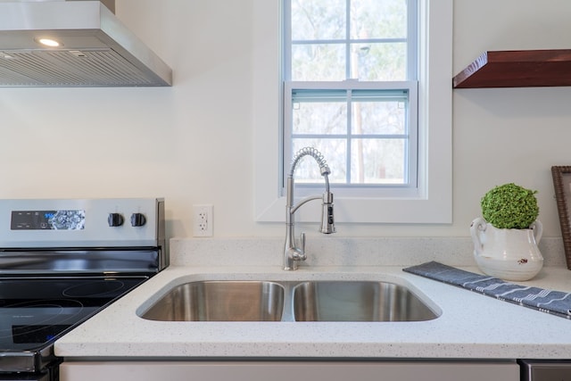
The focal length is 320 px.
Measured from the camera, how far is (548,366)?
2.01 feet

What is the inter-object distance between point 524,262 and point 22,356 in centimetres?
128

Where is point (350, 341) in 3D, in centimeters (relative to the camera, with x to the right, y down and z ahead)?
(13, 30, 63)

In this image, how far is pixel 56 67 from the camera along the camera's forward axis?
1.02 m

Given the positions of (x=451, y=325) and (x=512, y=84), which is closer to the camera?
(x=451, y=325)

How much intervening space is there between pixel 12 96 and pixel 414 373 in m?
1.66

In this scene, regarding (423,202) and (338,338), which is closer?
(338,338)

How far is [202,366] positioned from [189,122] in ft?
2.95

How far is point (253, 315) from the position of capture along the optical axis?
3.61 feet

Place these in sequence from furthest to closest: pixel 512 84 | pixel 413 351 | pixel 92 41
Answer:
pixel 512 84
pixel 92 41
pixel 413 351

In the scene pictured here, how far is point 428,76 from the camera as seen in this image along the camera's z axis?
3.99 ft

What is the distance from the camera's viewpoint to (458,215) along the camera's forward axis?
122 centimetres

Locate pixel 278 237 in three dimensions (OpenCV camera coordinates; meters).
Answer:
(-0.03, 0.18, 1.21)

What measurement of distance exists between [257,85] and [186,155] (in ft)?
1.29

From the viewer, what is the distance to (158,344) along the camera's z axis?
627mm

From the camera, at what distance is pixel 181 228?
1.26 metres

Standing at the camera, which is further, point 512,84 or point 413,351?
point 512,84

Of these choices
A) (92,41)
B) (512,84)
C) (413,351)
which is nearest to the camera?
(413,351)

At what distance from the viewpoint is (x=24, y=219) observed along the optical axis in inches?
44.3

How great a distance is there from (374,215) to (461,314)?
1.66 ft

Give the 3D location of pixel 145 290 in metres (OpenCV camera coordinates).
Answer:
(-0.42, 0.30, 0.94)

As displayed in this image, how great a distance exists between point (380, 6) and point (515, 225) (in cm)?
99

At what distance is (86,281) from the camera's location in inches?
41.8
